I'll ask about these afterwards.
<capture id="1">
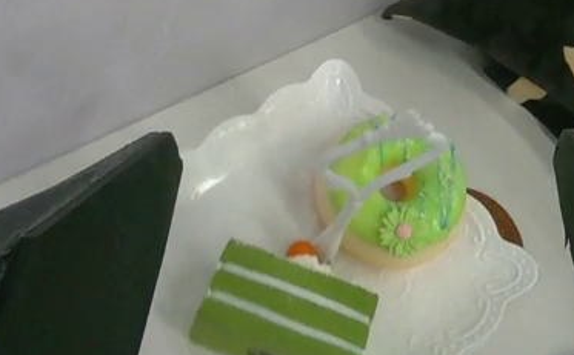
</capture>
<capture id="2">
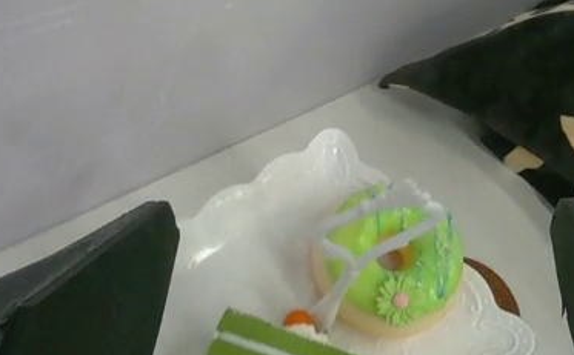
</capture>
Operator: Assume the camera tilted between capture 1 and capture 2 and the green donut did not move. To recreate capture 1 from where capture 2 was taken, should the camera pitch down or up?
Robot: down
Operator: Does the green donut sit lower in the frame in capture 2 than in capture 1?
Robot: yes
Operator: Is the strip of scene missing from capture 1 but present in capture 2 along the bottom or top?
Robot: top
